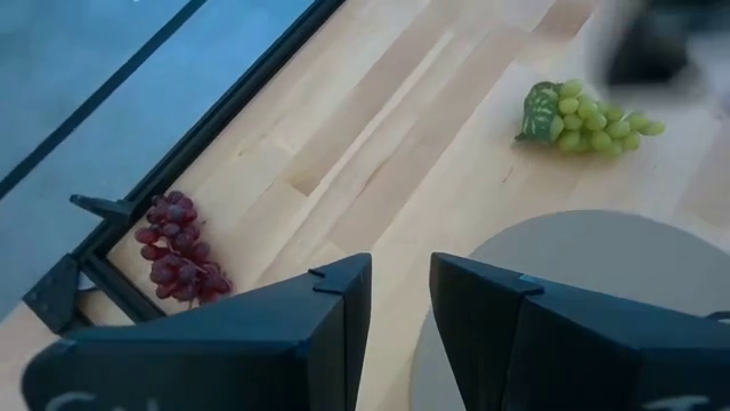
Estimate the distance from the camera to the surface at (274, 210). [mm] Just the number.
421
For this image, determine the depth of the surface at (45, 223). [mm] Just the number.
1433
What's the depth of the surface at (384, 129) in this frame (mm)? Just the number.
446
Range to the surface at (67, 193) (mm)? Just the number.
1467
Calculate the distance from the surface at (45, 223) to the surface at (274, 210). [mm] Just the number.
1541
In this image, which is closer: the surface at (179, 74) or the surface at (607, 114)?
surface at (607, 114)
